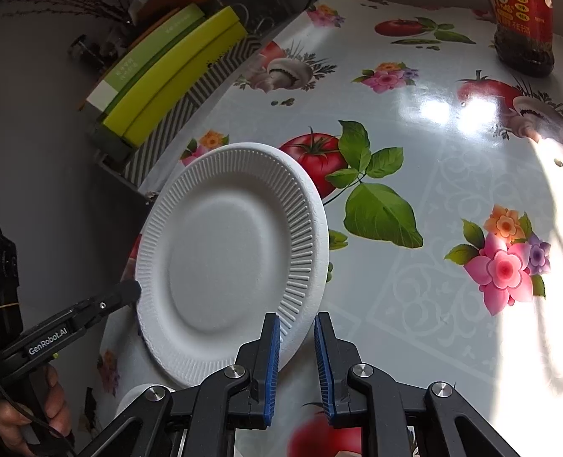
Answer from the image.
How much distance separates the camera from the glossy flower-and-tomato cloth at [442, 229]?
Maybe 115 mm.
How far does the surface at [224, 133] lie from the point of view of this shot?
The depth is 239 mm.
Can you tell how far the surface at [254, 415] is from the camera?
Somewhere near 60 mm.
camera to the surface at [501, 192] distance pls
About 104 mm.
Is the surface at [245, 110] in excess of 600 mm from the lens?
no
I wonder if the surface at [336, 49] is further away from the camera than the surface at [401, 276].
yes
quick q: the surface at [186, 177] under 100 mm from the cam?
no
